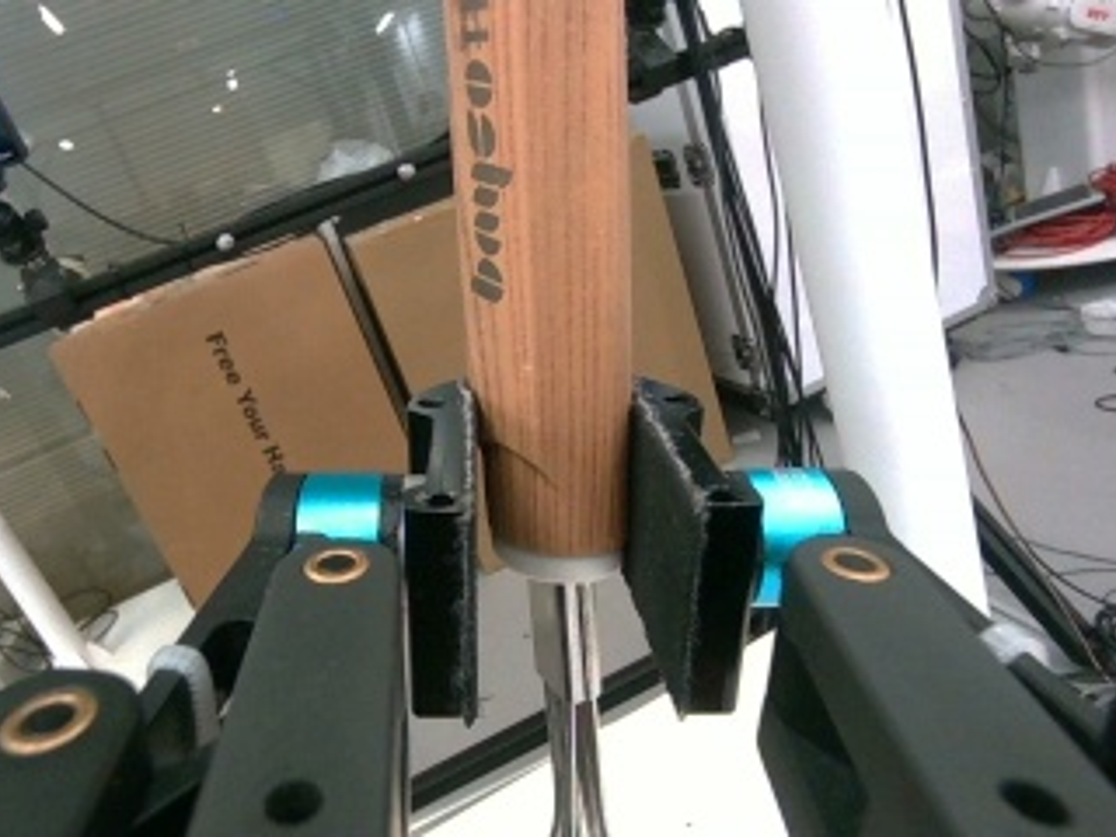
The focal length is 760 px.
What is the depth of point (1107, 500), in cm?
141.5
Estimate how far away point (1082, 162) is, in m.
2.223
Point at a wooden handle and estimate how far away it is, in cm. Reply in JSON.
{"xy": [538, 134], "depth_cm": 8.7}
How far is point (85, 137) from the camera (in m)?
2.185
